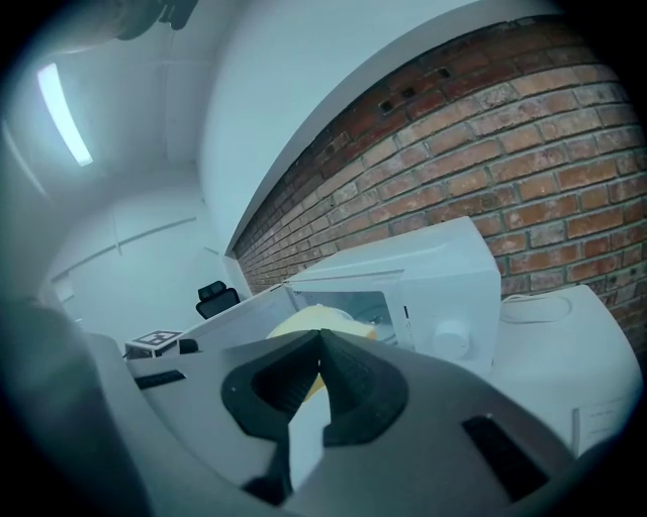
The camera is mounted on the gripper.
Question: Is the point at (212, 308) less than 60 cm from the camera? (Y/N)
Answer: N

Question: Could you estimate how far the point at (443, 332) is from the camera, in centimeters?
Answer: 13.2

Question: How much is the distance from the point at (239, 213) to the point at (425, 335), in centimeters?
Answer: 115.3

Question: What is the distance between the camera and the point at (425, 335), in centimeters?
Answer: 15.1

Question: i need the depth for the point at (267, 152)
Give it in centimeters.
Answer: 53.4

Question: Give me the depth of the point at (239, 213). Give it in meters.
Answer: 0.963

